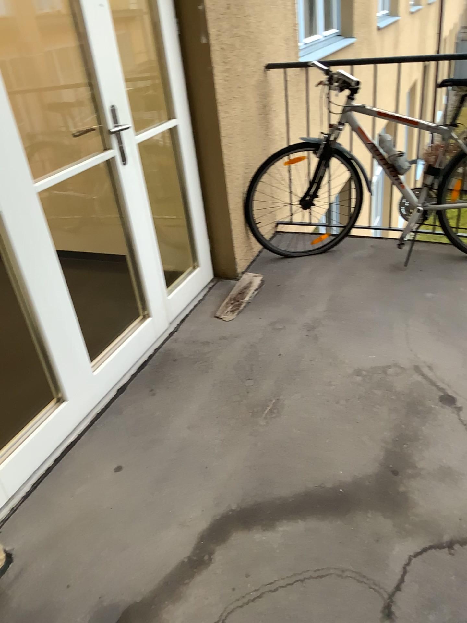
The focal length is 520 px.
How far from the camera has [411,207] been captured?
2.85m

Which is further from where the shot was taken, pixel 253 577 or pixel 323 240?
pixel 323 240

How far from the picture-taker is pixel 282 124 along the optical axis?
3.17 m

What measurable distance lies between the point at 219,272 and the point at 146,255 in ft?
2.36

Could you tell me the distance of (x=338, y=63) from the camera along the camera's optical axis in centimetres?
319

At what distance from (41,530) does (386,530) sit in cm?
107

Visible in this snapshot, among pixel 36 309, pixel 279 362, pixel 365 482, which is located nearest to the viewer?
pixel 365 482

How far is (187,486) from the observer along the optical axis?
173 cm

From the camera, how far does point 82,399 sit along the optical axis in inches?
78.9

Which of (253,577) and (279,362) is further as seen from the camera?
(279,362)

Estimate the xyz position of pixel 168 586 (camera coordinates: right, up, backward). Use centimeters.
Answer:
(-18, -78, -143)

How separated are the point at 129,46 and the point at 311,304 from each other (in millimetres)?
1604

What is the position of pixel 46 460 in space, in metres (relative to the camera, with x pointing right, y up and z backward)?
(-0.68, -0.56, -1.88)

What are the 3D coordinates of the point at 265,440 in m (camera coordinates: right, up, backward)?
(0.12, -0.49, -1.88)

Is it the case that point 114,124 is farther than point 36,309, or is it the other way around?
point 114,124

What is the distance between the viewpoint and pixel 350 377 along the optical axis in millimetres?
2129

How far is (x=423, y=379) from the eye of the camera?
2062 millimetres

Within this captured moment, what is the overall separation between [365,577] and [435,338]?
47.4 inches

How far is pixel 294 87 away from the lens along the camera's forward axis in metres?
3.12

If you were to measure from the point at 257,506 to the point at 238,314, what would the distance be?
1.19 m

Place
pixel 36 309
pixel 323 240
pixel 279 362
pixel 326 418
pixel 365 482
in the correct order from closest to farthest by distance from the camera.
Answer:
1. pixel 365 482
2. pixel 36 309
3. pixel 326 418
4. pixel 279 362
5. pixel 323 240

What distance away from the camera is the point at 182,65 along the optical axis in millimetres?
2508

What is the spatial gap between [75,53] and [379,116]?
1.69 m
